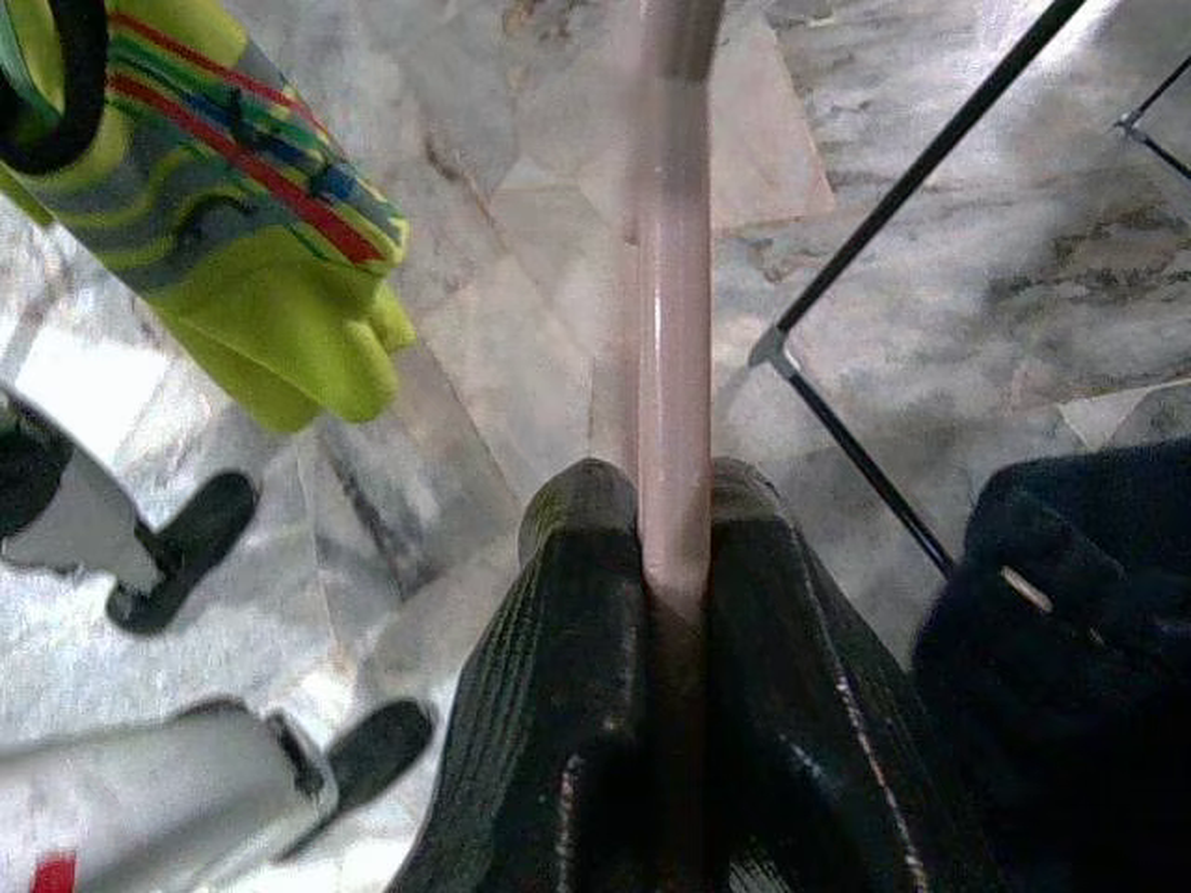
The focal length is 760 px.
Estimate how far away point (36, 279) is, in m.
0.846
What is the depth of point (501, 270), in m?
0.853
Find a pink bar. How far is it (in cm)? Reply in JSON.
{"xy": [670, 281], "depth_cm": 7.0}
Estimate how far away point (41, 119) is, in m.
0.260
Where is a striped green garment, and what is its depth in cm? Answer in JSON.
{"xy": [240, 207], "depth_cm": 32.5}
